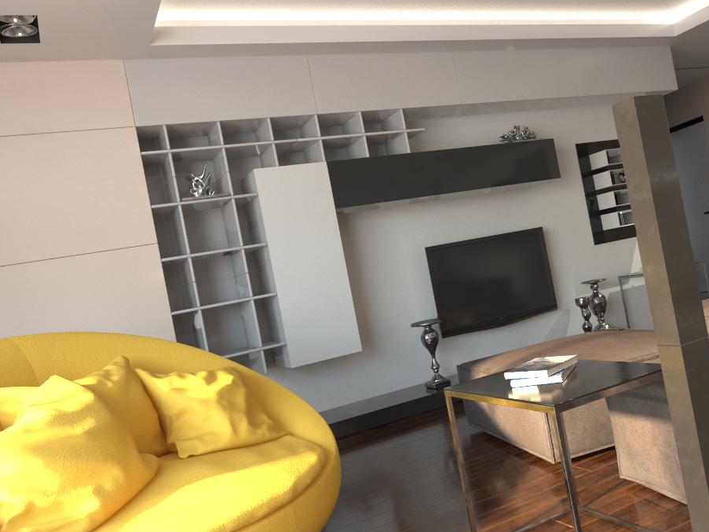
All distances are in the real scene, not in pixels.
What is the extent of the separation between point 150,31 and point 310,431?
7.82 ft

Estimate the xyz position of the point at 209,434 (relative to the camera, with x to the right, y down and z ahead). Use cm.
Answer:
(-53, 62, 260)

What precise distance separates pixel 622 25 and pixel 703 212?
11.6 ft

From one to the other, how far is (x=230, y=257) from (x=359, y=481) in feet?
6.30

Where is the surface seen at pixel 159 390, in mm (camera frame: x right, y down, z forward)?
(-732, 470, 2710)

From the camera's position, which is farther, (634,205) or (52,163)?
(52,163)

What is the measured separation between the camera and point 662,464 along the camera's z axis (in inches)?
88.9

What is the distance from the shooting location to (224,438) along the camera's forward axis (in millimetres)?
2592

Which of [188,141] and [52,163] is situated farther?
[188,141]

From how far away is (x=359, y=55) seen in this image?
4788mm

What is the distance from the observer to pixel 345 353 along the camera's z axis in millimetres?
4569

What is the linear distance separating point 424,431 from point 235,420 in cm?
176

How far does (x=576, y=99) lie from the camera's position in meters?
5.58

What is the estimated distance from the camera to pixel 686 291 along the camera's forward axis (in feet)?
5.02

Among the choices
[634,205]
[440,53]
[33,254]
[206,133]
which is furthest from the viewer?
[440,53]

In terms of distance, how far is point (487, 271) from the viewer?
17.4 feet

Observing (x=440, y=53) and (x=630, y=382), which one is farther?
(x=440, y=53)

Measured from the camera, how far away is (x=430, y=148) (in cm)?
537

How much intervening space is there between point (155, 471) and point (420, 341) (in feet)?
10.1

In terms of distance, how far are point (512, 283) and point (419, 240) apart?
32.6 inches

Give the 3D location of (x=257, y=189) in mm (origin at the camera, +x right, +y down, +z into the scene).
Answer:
(-609, -482, 4464)

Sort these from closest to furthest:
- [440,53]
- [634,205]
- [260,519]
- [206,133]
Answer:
1. [634,205]
2. [260,519]
3. [206,133]
4. [440,53]

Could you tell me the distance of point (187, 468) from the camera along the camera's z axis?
7.77 feet
